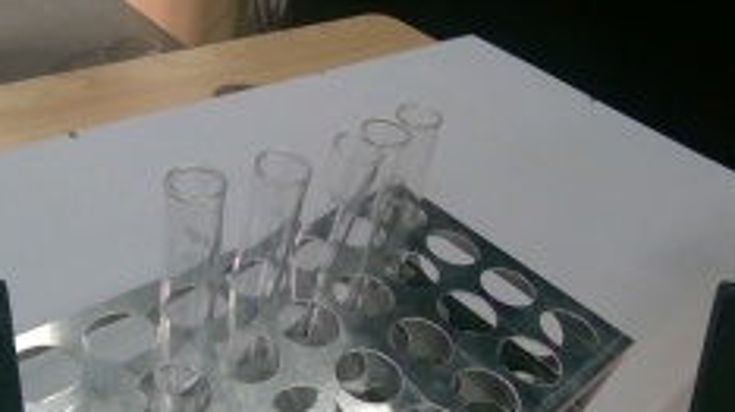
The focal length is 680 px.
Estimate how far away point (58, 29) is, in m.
2.009
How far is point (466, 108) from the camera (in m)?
0.500
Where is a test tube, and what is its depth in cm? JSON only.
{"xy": [196, 290], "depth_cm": 19.8}
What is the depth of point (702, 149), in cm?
106.2
